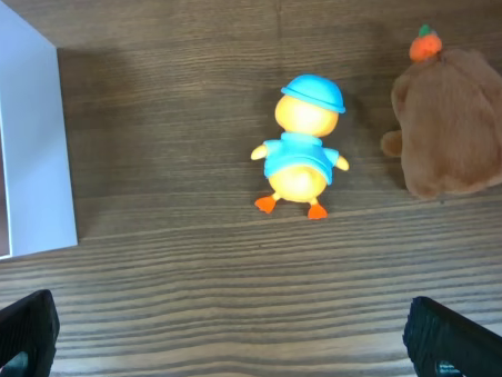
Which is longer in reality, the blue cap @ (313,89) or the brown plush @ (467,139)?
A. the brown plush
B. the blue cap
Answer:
A. the brown plush
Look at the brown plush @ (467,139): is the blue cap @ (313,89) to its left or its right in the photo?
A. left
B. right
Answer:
A. left
